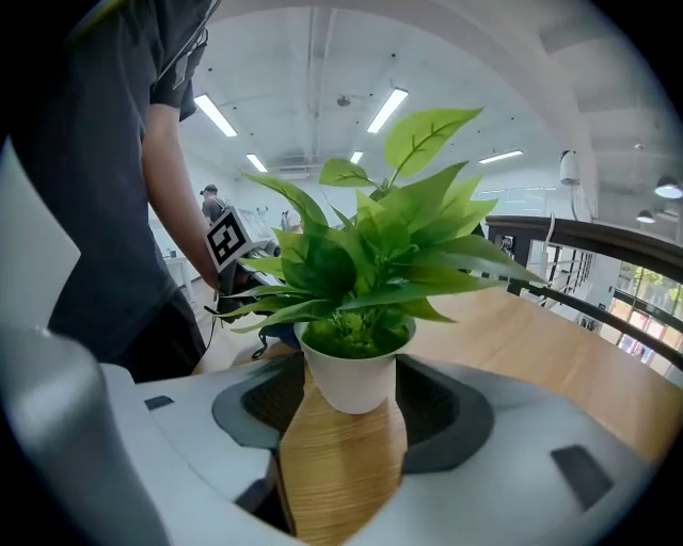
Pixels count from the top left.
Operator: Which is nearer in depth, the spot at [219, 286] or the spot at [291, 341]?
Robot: The spot at [219, 286]
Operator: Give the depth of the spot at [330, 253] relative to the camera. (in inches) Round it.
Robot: ~5 inches
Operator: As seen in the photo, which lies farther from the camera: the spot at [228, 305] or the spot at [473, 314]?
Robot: The spot at [473, 314]
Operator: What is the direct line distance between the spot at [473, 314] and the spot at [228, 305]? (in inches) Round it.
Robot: ~20 inches
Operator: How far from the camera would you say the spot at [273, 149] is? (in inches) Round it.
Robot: ~140 inches
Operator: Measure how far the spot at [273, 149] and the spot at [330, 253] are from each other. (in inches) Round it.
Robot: ~205 inches
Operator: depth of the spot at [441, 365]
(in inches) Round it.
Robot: ~3 inches
